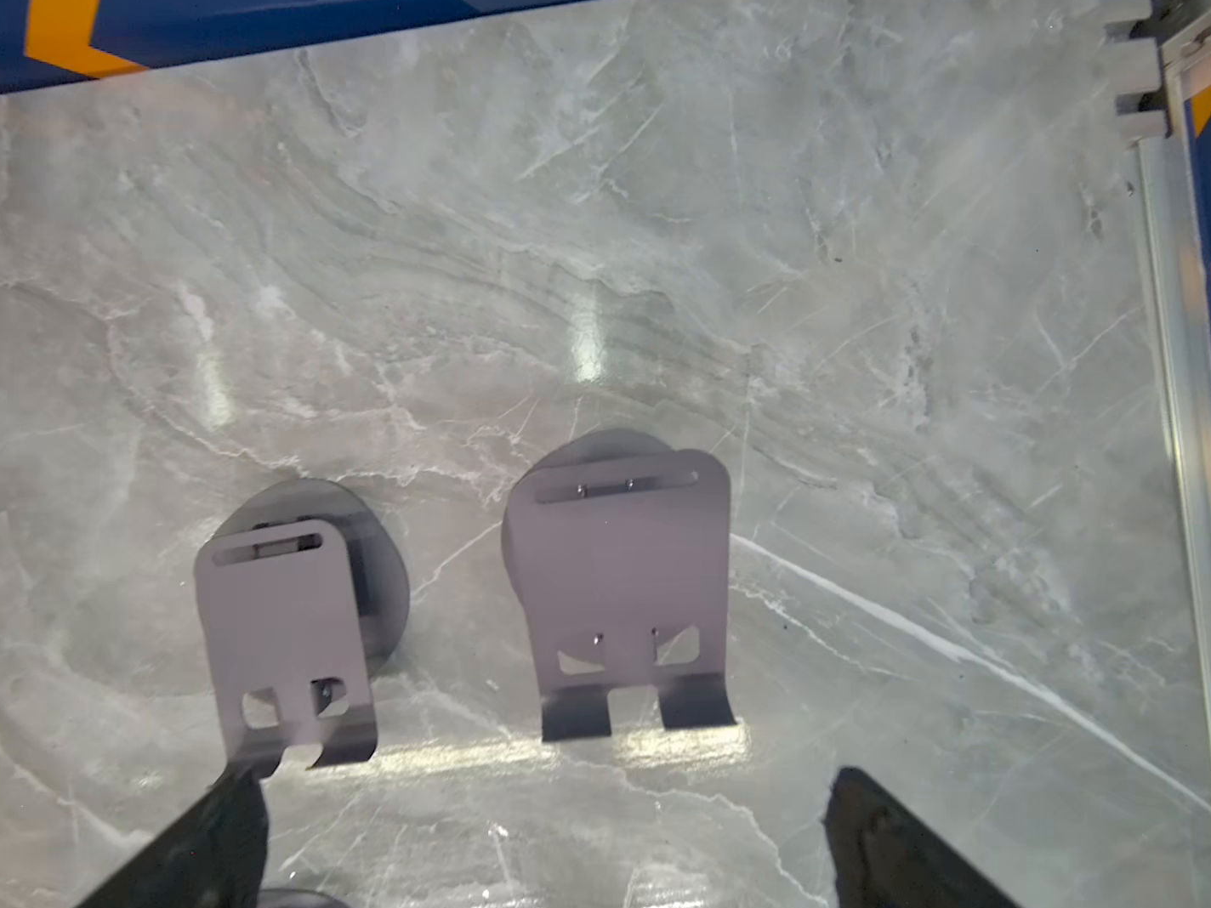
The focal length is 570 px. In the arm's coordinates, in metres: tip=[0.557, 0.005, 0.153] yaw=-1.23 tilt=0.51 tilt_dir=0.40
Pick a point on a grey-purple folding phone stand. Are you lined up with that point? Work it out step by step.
Grey-purple folding phone stand: at (617, 512)
Going straight down, the gripper lands at: (558, 663)
Offset right in the image ≈ 0.016 m
Offset up in the image ≈ 0.043 m
Image right, in the arm's axes = (cos(yaw), sin(yaw)) = (cos(-1.23), sin(-1.23)) = (0.334, -0.942)
Image up, in the arm's axes = (-sin(yaw), cos(yaw)) = (0.942, 0.334)
Move = offset right × image right + offset up × image up = 0.016 × (0.334, -0.942) + 0.043 × (0.942, 0.334) = (0.046, -0.001) m
New position = tip + move = (0.557, 0.005) + (0.046, -0.001) = (0.603, 0.004) m
Distance to move = √(0.046² + (-0.001)²) = 0.046 m
Lined up (within 0.02 m)? 0.046 ≥ 0.02, so no
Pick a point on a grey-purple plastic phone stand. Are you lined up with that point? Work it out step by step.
Grey-purple plastic phone stand: at (300, 568)
Going straight down, the gripper lands at: (558, 663)
Offset right in the image ≈ -0.097 m
Offset up in the image ≈ 0.022 m
Image right, in the arm's axes = (cos(yaw), sin(yaw)) = (cos(-1.23), sin(-1.23)) = (0.334, -0.942)
Image up, in the arm's axes = (-sin(yaw), cos(yaw)) = (0.942, 0.334)
Move = offset right × image right + offset up × image up = -0.097 × (0.334, -0.942) + 0.022 × (0.942, 0.334) = (-0.012, 0.099) m
New position = tip + move = (0.557, 0.005) + (-0.012, 0.099) = (0.545, 0.104) m
Distance to move = √((-0.012)² + 0.099²) = 0.100 m
Lined up (within 0.02 m)? 0.100 ≥ 0.02, so no
